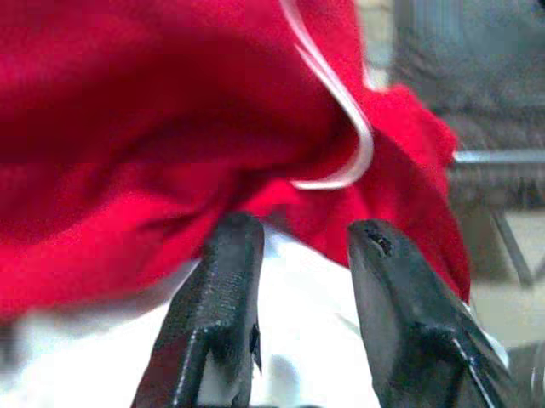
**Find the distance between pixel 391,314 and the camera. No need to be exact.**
7 cm.

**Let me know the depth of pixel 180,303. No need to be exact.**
6 cm.

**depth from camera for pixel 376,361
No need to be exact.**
7 cm.

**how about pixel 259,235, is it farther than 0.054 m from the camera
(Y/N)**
Y.

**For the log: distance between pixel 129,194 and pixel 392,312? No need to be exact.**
9 cm.

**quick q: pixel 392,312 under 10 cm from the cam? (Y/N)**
Y.

